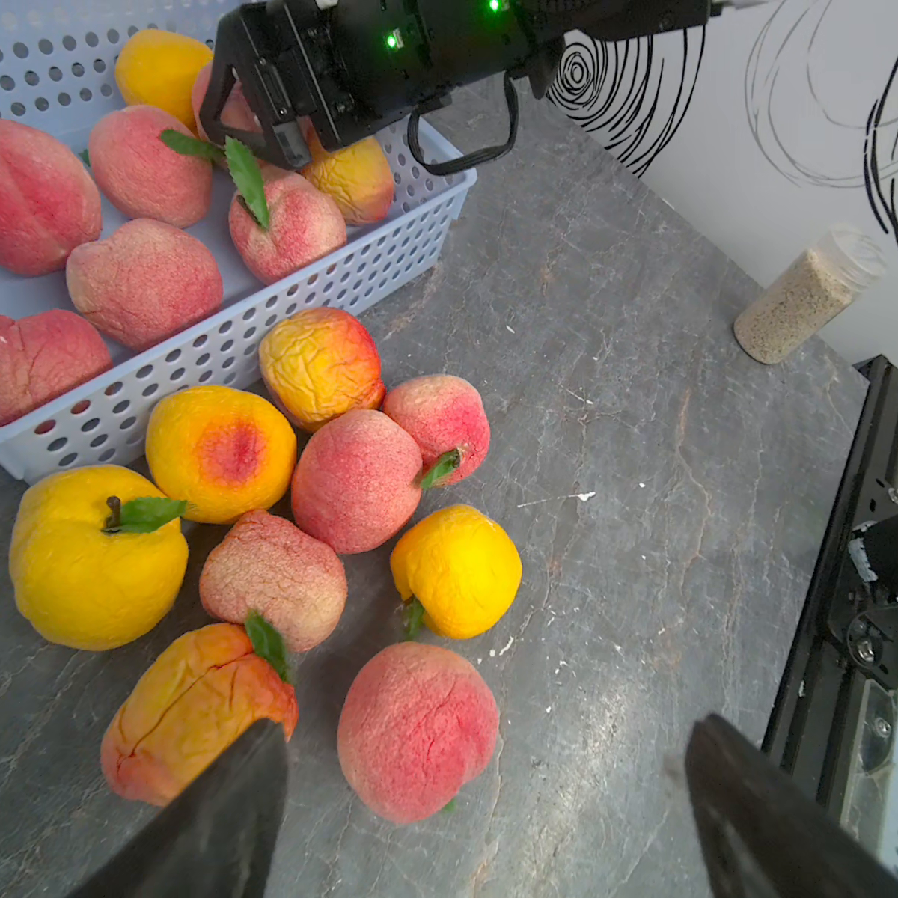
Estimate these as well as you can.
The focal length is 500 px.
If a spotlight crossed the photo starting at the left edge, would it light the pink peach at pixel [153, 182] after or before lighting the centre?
before

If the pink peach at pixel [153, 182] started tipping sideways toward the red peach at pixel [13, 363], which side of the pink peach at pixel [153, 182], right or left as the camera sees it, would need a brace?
left

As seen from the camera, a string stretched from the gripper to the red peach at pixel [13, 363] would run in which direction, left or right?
left

